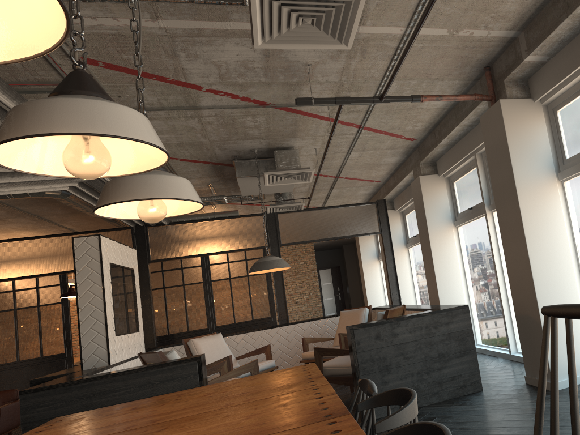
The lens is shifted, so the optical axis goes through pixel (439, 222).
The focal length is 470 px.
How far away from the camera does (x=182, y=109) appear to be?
14.6ft

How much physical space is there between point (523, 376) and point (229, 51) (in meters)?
3.98

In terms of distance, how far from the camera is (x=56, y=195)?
5.36 m

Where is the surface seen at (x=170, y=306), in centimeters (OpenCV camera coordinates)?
(-477, 149, 837)

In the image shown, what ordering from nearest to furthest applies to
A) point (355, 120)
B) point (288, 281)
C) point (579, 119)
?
point (579, 119)
point (355, 120)
point (288, 281)

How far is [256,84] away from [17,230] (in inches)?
267

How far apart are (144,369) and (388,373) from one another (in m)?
1.93

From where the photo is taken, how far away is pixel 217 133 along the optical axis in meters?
5.23

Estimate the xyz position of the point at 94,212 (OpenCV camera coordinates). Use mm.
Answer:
(-1228, -36, 1676)

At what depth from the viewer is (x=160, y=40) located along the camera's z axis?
3339 millimetres

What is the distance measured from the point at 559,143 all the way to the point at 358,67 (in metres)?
2.01

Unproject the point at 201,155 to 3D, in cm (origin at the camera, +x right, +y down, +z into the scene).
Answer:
(-295, -83, 583)

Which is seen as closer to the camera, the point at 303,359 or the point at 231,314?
the point at 303,359

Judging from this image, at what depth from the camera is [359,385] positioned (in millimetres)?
2205

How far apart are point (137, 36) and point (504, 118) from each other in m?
3.09

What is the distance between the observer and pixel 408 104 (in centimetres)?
531

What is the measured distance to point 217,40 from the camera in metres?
3.45

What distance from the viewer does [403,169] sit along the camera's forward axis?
26.0 feet

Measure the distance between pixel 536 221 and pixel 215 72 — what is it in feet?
9.97

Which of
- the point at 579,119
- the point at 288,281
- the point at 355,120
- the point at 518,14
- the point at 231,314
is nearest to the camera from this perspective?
the point at 518,14

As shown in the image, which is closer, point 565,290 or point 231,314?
point 565,290

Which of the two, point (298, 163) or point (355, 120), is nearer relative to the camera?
point (355, 120)

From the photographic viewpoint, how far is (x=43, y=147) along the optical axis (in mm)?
1225
